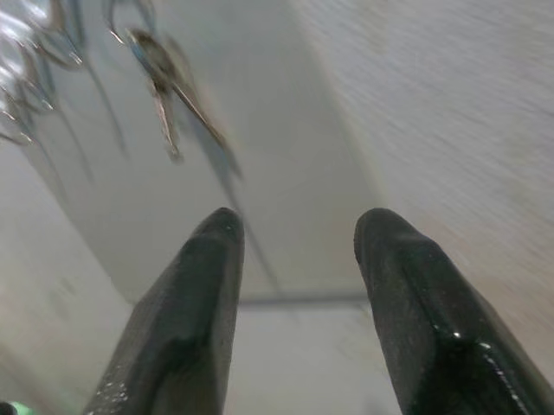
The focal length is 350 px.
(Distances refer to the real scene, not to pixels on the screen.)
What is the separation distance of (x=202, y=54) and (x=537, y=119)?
118 millimetres

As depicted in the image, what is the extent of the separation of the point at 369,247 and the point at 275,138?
6.8 centimetres

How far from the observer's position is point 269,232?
16.9 centimetres

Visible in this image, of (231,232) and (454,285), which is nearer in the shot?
(454,285)

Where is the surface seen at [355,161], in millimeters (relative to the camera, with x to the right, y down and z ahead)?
(30, -16, 130)

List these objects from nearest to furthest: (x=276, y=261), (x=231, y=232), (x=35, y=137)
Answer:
(x=231, y=232)
(x=276, y=261)
(x=35, y=137)

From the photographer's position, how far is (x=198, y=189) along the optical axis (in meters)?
0.181

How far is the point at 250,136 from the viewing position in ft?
0.484

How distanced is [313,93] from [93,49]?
0.401 ft

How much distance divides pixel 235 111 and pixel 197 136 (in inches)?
1.07

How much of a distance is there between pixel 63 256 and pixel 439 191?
0.388 m

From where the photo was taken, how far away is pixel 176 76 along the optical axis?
5.99 inches

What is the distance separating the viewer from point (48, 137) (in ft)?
0.827

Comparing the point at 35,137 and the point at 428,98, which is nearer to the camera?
the point at 428,98

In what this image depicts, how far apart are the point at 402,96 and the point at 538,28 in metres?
0.037

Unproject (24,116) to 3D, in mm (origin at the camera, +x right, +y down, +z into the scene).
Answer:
(-186, -66, 258)

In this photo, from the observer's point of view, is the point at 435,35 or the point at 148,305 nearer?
the point at 148,305

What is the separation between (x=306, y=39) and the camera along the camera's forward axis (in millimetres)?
118

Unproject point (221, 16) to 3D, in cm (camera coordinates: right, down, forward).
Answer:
(-2.0, -7.0, 12.9)

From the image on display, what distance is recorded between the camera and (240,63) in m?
0.134

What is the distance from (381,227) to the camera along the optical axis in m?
0.091

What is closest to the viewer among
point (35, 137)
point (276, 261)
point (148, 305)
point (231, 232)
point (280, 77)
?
point (148, 305)

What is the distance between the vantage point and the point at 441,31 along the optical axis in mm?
98
